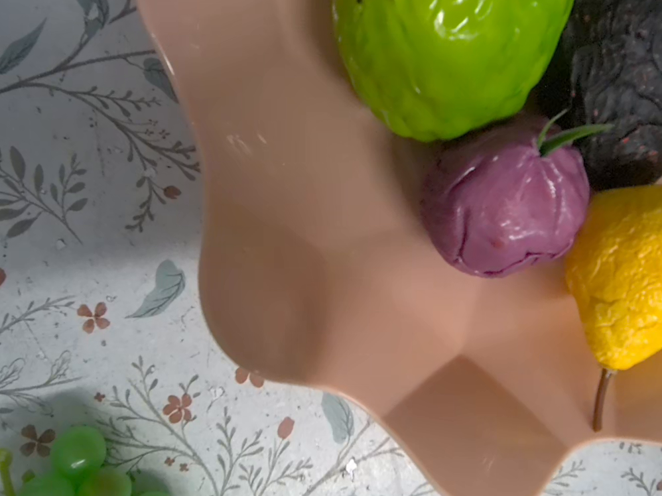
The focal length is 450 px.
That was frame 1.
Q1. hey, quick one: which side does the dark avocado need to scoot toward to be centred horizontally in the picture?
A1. left

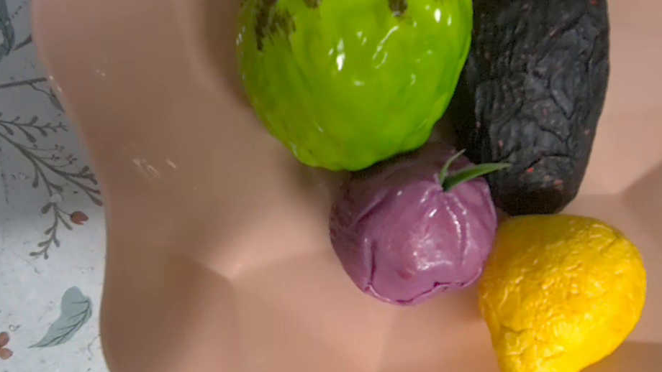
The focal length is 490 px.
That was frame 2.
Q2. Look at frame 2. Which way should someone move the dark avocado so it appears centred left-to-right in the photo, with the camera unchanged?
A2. left

